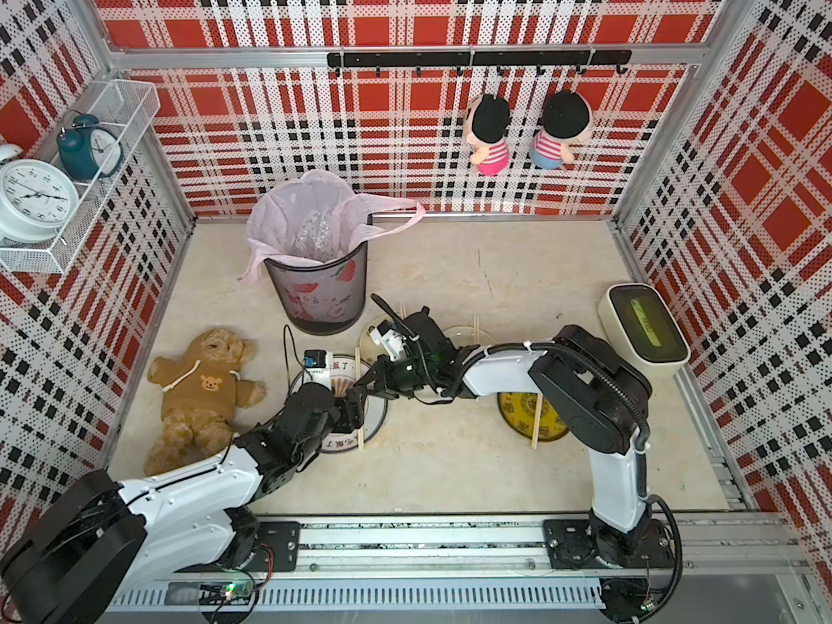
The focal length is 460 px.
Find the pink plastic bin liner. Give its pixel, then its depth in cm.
(311, 218), 98.2 cm
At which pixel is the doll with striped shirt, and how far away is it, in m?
(550, 148), 1.006 m
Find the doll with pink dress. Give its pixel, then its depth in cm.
(488, 143), 98.8 cm
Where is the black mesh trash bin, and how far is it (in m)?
(328, 298), 0.893 m
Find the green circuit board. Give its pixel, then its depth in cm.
(239, 592), 70.3 cm
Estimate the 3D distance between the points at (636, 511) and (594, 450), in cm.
18.1
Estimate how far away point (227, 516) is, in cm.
64.5
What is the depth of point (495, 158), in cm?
100.7
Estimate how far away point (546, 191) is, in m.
1.238
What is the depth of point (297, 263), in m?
0.802
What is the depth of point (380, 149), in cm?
113.9
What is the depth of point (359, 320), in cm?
103.6
